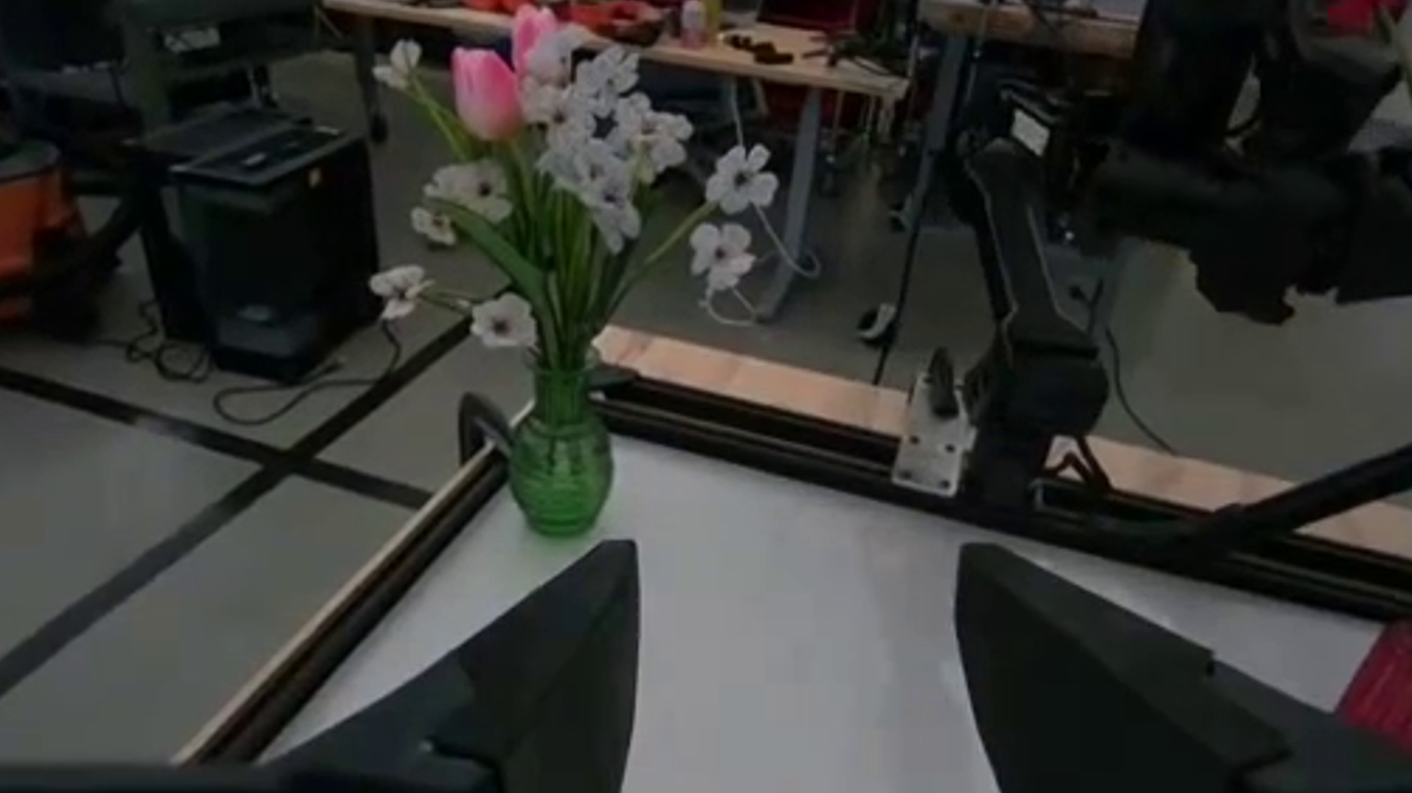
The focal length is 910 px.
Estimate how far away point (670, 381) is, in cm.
82.4
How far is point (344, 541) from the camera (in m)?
1.874
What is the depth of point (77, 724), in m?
1.448
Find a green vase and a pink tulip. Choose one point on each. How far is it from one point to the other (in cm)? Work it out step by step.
Green vase: pixel (561, 465), depth: about 62.3 cm
Pink tulip: pixel (485, 85), depth: about 44.9 cm
Difference in the image plane: about 19.4 cm
Depth difference = 62.3 - 44.9 = 17.4 cm
Total distance = sqrt(difference in the image plane^2 + depth difference^2) = sqrt(19.4^2 + 17.4^2) = 26.1 cm
